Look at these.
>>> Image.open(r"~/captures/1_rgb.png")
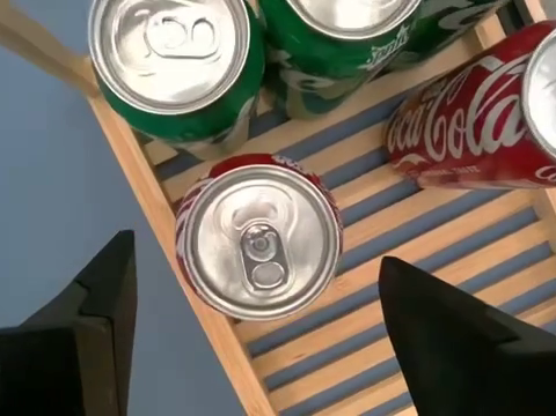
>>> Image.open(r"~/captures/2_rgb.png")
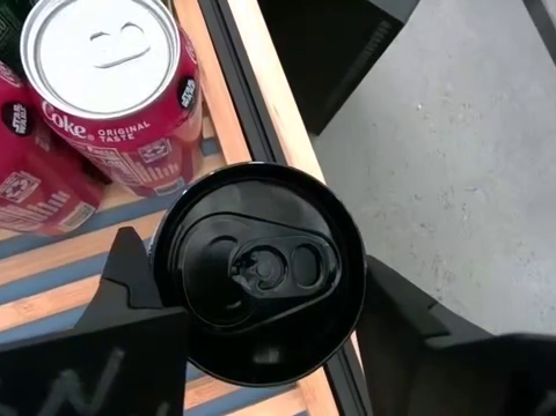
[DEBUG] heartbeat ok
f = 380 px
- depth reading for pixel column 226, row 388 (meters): 0.222
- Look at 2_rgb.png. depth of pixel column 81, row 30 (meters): 0.127
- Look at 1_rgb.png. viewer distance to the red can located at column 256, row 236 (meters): 0.121
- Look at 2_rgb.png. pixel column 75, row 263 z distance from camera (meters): 0.220
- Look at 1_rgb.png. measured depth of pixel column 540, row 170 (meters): 0.133
